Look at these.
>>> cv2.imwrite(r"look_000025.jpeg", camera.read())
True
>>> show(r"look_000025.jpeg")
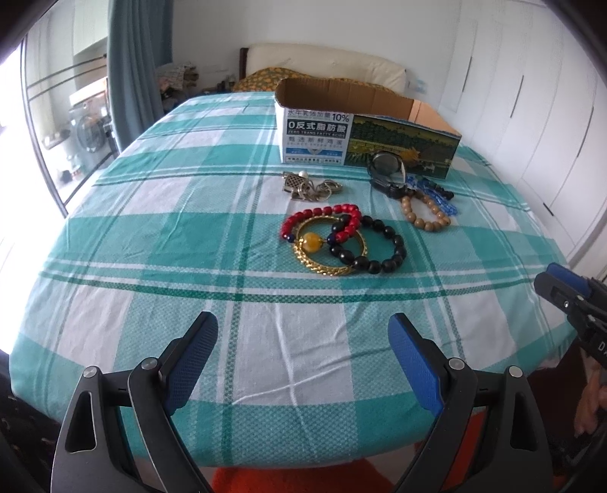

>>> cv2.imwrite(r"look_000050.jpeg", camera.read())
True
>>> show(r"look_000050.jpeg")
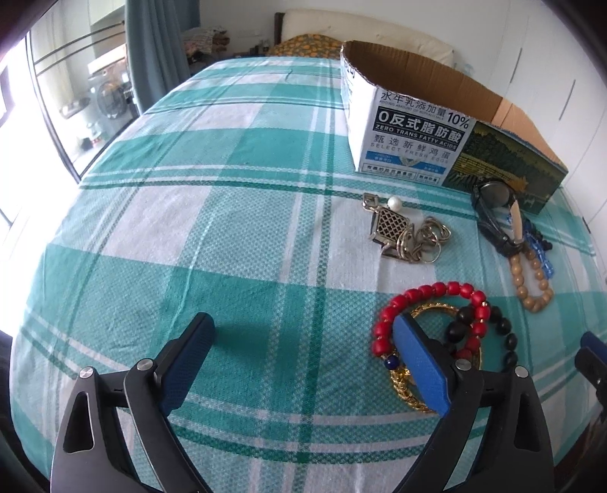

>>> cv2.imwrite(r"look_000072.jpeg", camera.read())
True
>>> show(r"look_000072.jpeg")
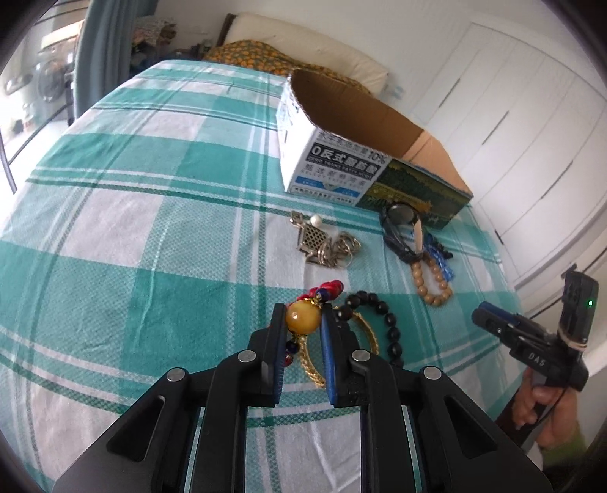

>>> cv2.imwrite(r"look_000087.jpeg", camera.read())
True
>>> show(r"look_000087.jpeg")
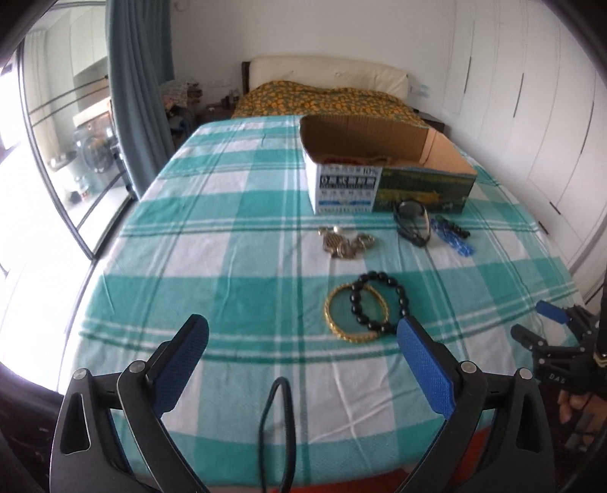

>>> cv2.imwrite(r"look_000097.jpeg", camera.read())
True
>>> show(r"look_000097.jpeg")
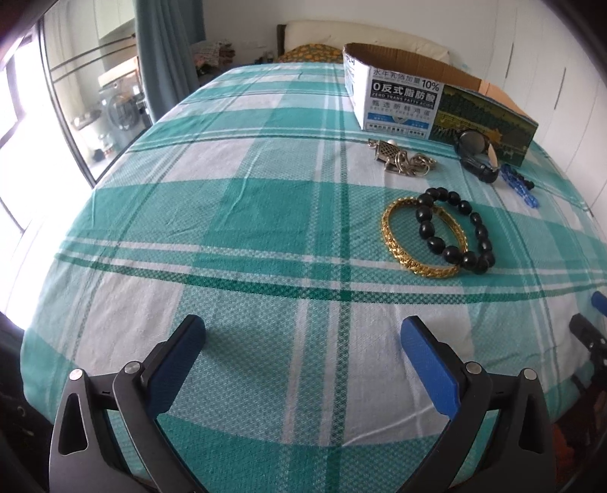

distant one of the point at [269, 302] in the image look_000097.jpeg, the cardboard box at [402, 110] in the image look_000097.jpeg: the cardboard box at [402, 110] in the image look_000097.jpeg
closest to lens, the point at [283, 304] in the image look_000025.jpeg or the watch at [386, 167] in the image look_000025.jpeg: the point at [283, 304] in the image look_000025.jpeg
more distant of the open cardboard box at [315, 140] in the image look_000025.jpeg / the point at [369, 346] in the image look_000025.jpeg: the open cardboard box at [315, 140] in the image look_000025.jpeg
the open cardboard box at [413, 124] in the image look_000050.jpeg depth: 0.142 m
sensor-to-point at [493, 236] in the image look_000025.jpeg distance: 0.246 m
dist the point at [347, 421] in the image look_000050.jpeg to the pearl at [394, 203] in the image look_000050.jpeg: 0.145 m
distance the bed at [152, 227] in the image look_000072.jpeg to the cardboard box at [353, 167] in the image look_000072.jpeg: 0.190 m
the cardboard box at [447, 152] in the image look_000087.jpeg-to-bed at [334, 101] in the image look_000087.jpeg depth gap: 1.415 m
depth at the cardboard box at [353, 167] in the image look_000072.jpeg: 0.218 m
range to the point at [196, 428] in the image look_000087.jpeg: 0.142 m
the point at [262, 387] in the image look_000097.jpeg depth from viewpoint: 0.094 m
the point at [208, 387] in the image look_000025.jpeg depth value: 0.120 m
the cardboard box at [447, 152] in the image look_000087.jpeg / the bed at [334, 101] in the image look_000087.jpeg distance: 1.826 m
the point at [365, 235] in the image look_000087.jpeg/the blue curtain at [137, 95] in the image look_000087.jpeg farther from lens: the blue curtain at [137, 95] in the image look_000087.jpeg
